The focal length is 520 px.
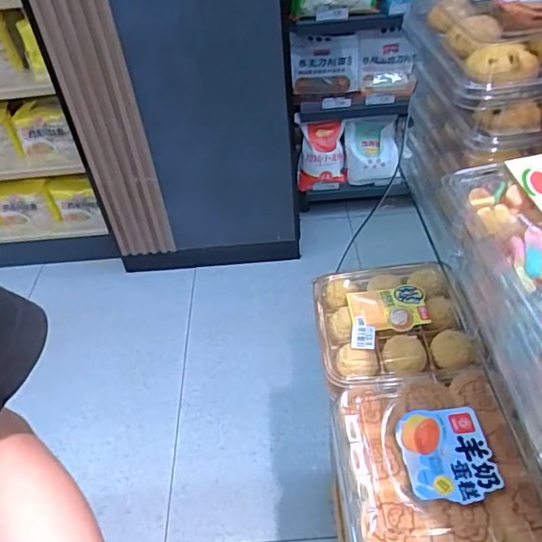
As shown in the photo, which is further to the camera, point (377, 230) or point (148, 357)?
point (377, 230)

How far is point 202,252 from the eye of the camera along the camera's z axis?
179.4 centimetres

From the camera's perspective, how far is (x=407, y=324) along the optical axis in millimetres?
688

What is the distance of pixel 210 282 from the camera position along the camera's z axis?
180.1 cm

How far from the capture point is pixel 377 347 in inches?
27.45

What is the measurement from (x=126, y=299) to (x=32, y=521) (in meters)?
1.532

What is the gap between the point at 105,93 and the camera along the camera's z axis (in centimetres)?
146.8

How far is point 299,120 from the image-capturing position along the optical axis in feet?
5.831

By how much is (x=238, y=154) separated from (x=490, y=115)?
4.382 ft

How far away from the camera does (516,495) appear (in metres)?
0.520

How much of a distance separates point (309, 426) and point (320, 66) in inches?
44.48

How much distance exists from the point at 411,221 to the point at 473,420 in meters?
1.389

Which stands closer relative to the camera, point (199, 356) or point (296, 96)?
point (199, 356)

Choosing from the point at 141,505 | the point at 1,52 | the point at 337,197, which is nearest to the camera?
the point at 141,505

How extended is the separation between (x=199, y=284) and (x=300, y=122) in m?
0.660

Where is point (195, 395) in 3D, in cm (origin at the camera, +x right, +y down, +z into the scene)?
(-21.5, 35.7, 147.7)

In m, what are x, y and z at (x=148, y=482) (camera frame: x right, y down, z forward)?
(-0.310, 0.534, 1.299)

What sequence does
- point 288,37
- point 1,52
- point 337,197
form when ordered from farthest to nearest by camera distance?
point 337,197 > point 288,37 > point 1,52

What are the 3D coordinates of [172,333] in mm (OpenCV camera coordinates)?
(-317, 200, 1650)

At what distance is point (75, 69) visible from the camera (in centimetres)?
143.6

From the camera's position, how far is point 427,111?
0.585m

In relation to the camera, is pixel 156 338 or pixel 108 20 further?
pixel 156 338

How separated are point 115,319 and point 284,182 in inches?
28.32
